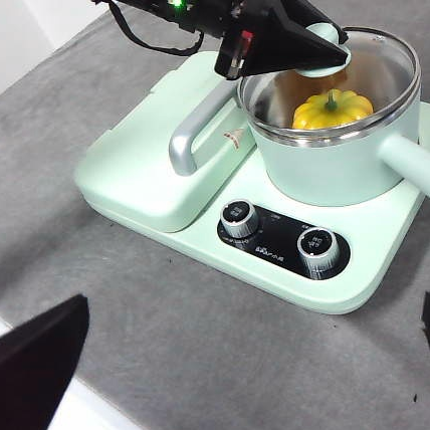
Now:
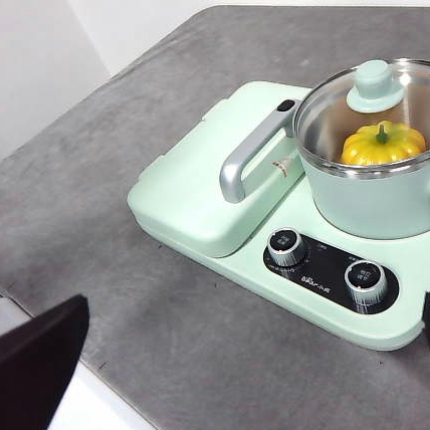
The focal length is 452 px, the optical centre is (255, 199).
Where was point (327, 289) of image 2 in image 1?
[281, 258]
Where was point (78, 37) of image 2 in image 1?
[18, 10]
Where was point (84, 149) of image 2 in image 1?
[27, 127]
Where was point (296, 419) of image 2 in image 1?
[255, 386]
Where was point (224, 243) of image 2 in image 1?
[176, 218]
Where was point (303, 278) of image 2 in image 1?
[258, 249]
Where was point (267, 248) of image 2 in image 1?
[221, 221]
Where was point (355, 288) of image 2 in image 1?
[308, 255]
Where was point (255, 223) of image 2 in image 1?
[208, 196]
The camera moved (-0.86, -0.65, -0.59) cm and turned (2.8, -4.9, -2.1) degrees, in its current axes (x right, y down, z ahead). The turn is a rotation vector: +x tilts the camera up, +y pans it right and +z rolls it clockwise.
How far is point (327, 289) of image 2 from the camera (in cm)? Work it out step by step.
Match in image 1: (281, 258)
Lens distortion: small
Without the rotation = (281, 258) rotated by (-2.8, 4.9, 2.1) degrees = (318, 283)
Disparity in x = 318 - 327 = -9 px, too small to triangulate
Estimated depth ~ 39.6 cm
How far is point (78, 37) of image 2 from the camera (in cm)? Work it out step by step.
Match in image 1: (18, 10)
Lens distortion: small
Without the rotation = (18, 10) rotated by (-2.8, 4.9, 2.1) degrees = (75, 35)
Disparity in x = 75 - 78 = -3 px, too small to triangulate
Estimated depth ~ 154.4 cm
